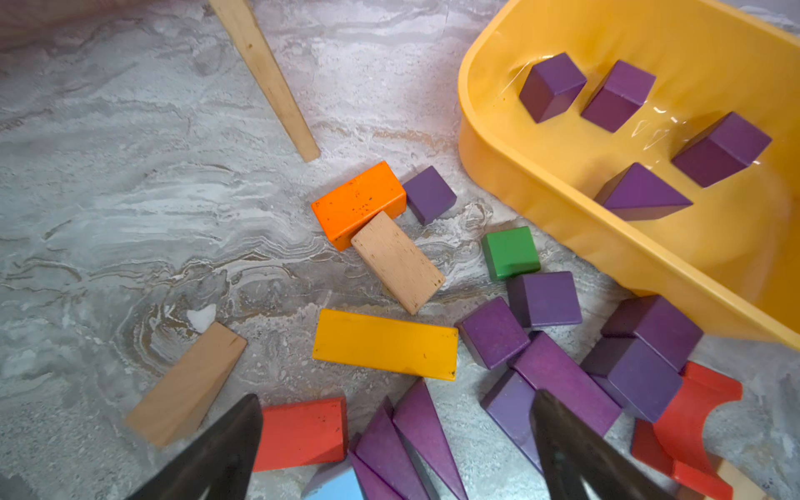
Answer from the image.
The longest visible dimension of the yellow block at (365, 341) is 0.089 meters.
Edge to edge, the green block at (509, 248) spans 0.033 meters.
